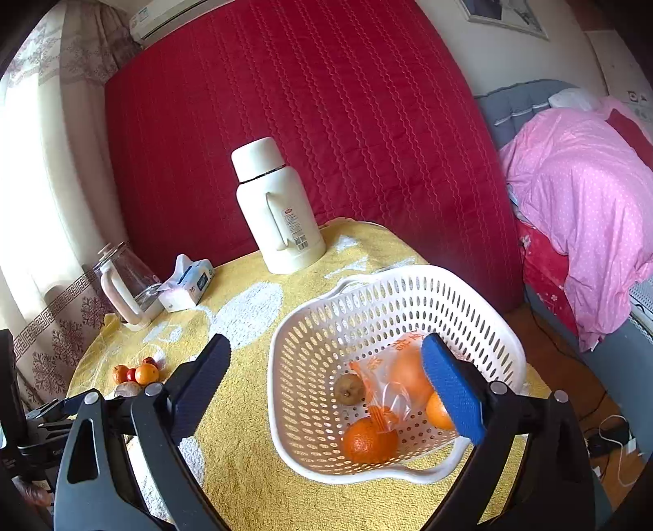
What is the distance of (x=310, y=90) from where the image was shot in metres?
0.823

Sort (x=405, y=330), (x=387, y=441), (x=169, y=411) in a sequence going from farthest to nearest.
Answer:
1. (x=405, y=330)
2. (x=387, y=441)
3. (x=169, y=411)

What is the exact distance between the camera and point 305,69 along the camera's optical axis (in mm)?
795

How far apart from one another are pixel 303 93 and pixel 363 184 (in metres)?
0.450

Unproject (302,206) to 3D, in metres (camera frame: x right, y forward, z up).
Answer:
(-0.037, 0.439, 0.110)

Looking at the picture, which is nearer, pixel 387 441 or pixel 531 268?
pixel 387 441

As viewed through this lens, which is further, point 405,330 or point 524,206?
point 524,206

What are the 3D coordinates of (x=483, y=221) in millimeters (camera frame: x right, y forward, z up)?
(668, 884, 196)

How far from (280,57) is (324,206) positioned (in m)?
0.700

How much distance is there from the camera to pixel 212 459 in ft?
0.577

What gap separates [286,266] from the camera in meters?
0.459

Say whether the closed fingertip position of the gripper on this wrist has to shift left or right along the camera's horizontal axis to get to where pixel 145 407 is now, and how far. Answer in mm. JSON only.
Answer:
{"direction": "left", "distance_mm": 58}

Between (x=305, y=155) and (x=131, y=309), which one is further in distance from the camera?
(x=305, y=155)

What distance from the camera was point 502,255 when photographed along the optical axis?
909mm

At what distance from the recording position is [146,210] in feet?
3.108

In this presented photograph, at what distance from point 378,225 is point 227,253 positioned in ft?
2.264

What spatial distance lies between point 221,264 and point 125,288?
0.585 m

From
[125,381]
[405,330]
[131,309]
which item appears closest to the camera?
[405,330]

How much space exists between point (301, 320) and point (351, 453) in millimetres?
126

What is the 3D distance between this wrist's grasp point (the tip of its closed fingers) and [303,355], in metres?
0.103

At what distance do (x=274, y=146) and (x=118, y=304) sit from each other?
17.11 inches

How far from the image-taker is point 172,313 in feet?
1.558

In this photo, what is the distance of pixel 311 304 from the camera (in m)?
0.229

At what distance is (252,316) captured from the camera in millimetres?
370

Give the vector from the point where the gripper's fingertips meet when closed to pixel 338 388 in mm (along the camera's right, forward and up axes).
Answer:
(12, 68, -66)

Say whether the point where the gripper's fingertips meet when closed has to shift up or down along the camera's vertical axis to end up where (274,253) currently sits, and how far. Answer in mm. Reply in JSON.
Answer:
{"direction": "up", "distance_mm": 64}

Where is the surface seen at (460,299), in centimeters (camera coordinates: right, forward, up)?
(11.2, 18.4, -2.6)
